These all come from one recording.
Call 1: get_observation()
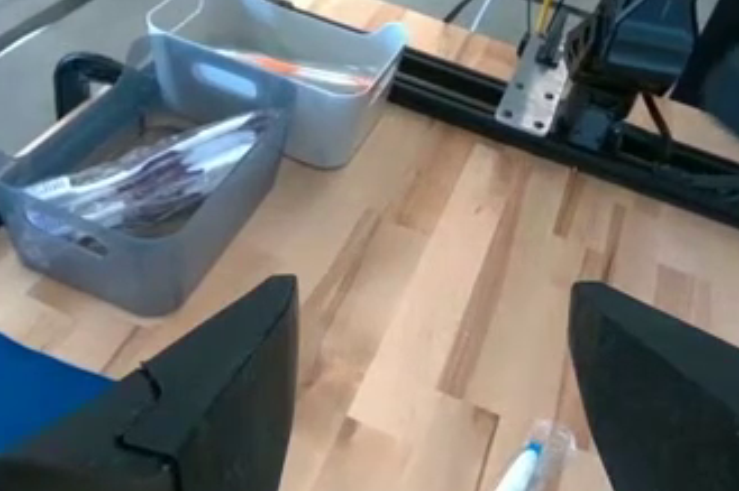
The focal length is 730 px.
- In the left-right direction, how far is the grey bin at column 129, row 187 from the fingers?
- left by 17.7 cm
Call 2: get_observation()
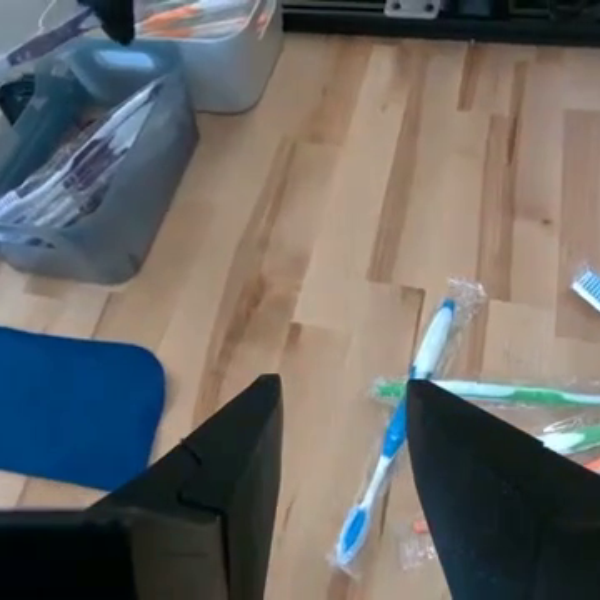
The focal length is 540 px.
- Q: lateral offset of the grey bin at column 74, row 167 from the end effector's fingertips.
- left by 18.5 cm
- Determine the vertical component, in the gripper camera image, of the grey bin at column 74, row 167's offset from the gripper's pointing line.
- up by 1.3 cm
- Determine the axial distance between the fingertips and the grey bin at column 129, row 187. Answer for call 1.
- 37.1 cm
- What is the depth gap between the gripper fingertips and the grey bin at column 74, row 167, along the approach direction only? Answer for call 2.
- 33.9 cm
